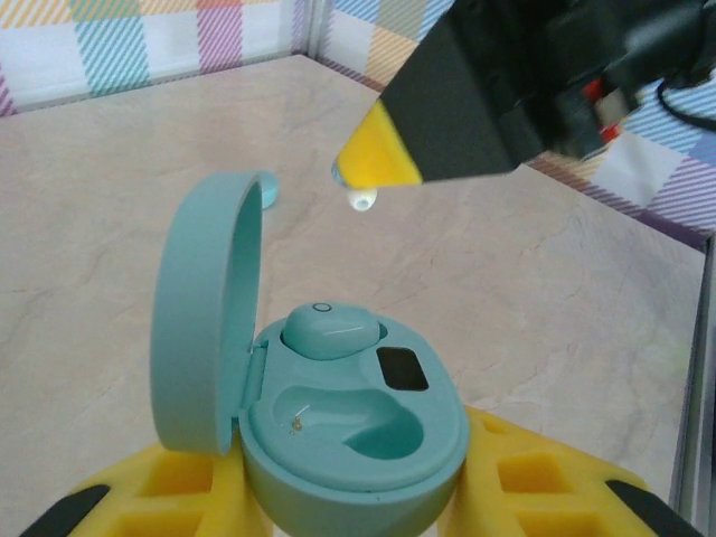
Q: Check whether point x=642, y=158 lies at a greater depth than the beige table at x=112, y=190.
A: Yes.
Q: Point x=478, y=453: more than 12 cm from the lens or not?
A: No.
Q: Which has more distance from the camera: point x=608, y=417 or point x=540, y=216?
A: point x=540, y=216
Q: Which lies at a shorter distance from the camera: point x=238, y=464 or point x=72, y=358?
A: point x=238, y=464
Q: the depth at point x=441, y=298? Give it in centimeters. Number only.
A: 40.4
